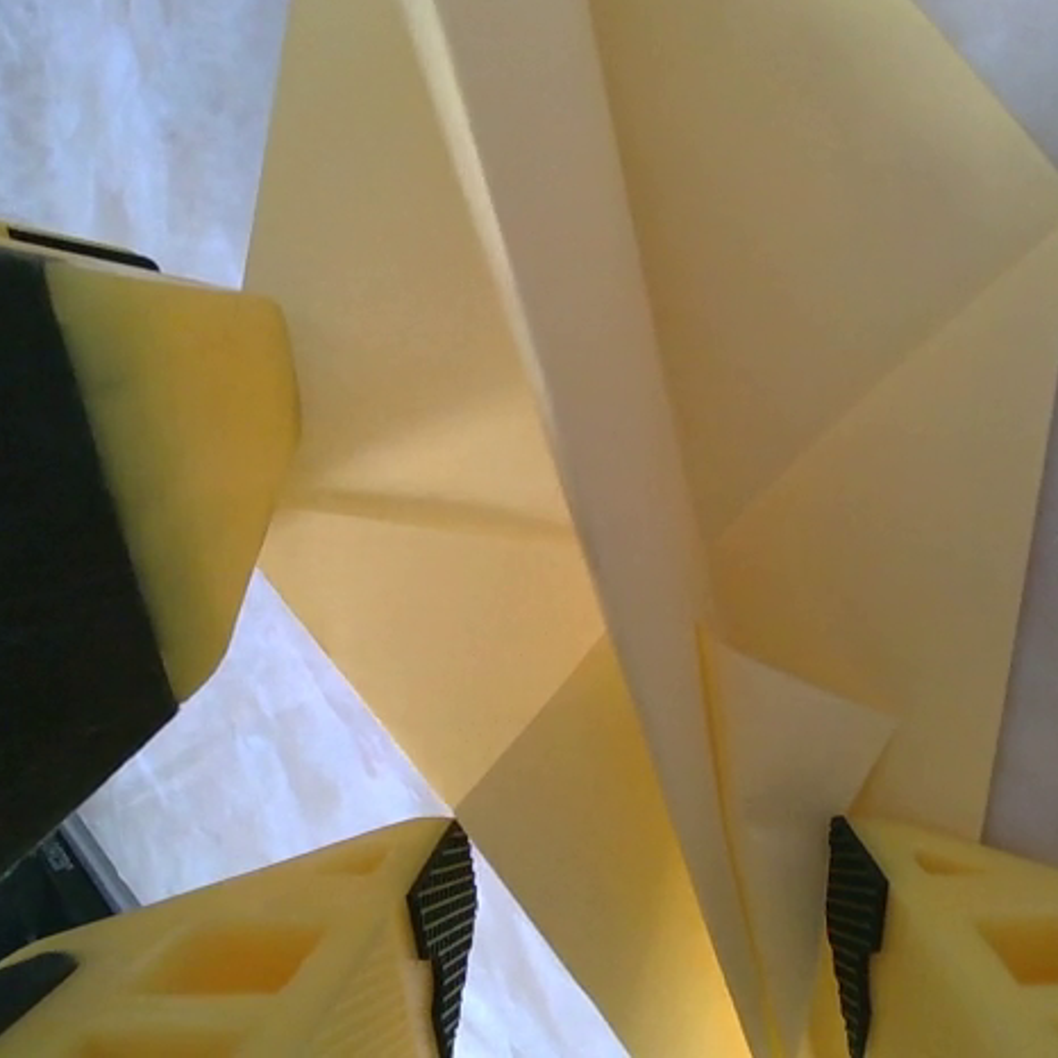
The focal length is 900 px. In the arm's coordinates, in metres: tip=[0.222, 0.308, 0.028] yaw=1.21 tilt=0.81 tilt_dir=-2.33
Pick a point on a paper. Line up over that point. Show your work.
Paper: pixel (673, 269)
Where the gripper would land: (694, 835)
Error right in the picture ≈ -0.010 m
Error up in the picture ≈ 0.061 m
Picture right, in the arm's axes = (cos(yaw), sin(yaw)) = (cos(1.21), sin(1.21)) = (0.353, 0.936)
Picture up, in the arm's axes = (-sin(yaw), cos(yaw)) = (-0.936, 0.353)
Move = error right * picture right + error up * picture up = -0.010 * (0.353, 0.936) + 0.061 * (-0.936, 0.353) = (-0.061, 0.012) m
Goal = tip + move = (0.222, 0.308) + (-0.061, 0.012) = (0.161, 0.320) m
Length of the move = sqrt((-0.061)^2 + 0.012^2) = 0.062 m
Lined up before moving (within 0.02 m)? 0.062 >= 0.02, so no
